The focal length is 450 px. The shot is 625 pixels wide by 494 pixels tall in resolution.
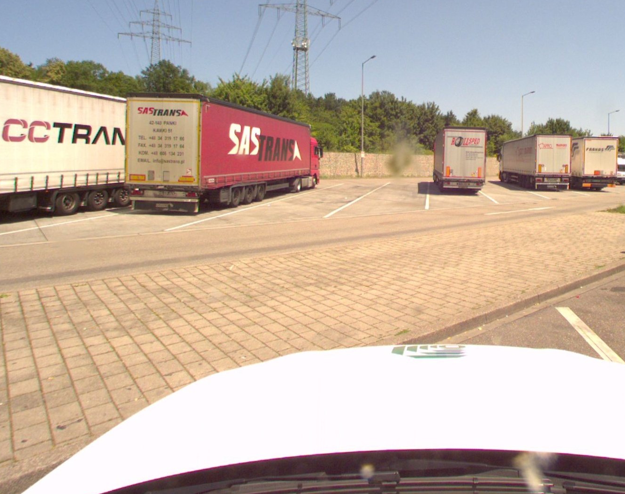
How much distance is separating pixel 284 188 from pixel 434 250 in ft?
61.0

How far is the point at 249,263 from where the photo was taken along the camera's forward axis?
7.35 metres

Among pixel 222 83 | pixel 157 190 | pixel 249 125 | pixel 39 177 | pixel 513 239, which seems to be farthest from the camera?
pixel 222 83

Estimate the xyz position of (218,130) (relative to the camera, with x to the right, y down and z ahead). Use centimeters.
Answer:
(-322, -415, 1718)

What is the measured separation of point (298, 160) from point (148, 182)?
1105 centimetres

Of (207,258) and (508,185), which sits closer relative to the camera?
(207,258)

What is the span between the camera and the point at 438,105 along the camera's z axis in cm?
5853

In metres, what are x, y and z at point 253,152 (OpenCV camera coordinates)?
(-2.38, -4.03, 20.28)

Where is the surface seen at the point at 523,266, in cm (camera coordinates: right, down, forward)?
(316, 33, 645)

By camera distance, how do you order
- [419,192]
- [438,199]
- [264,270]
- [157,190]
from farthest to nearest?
[419,192] → [438,199] → [157,190] → [264,270]

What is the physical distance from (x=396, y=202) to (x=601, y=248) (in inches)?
553

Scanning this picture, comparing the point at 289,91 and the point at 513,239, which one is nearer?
the point at 513,239

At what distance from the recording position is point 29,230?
14.2 meters

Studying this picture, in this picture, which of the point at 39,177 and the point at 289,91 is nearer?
the point at 39,177

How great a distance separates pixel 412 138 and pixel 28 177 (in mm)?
46151

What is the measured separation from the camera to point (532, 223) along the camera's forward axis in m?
11.0

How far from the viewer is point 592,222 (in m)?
10.8

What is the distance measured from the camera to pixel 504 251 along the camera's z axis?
302 inches

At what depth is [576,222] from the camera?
35.9 ft

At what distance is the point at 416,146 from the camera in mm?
55797

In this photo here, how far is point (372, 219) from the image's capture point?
14704 millimetres

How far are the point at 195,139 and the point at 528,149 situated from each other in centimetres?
2482

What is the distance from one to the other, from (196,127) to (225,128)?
2.14 m
